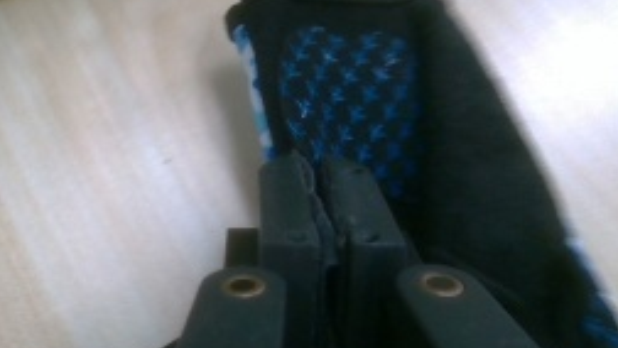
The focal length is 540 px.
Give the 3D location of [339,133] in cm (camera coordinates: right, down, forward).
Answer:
(0.6, -0.8, 11.2)

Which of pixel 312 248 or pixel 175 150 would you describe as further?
pixel 175 150

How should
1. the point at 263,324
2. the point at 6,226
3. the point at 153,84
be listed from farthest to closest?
the point at 153,84 > the point at 6,226 > the point at 263,324

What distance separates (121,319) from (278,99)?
0.055 m

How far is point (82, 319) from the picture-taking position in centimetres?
10.4

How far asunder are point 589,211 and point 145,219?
0.392 feet

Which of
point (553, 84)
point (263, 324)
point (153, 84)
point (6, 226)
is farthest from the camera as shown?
point (553, 84)

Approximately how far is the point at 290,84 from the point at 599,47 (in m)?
0.126

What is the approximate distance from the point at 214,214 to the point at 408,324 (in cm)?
6.4

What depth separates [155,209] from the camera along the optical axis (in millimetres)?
117

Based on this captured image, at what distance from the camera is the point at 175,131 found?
12.6cm

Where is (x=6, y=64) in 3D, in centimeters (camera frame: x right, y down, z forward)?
(-7.2, -2.6, 11.9)

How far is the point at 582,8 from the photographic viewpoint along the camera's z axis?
0.191m

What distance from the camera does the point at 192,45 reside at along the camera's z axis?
13.7 cm

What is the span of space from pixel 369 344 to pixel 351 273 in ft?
0.037

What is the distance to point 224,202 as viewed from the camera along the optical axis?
0.123 metres

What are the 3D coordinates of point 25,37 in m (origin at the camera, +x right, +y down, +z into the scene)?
(-0.069, -0.033, 0.123)

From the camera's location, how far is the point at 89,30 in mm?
130

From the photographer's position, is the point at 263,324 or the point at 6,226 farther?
the point at 6,226

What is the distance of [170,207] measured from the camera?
0.388ft

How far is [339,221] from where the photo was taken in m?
0.082
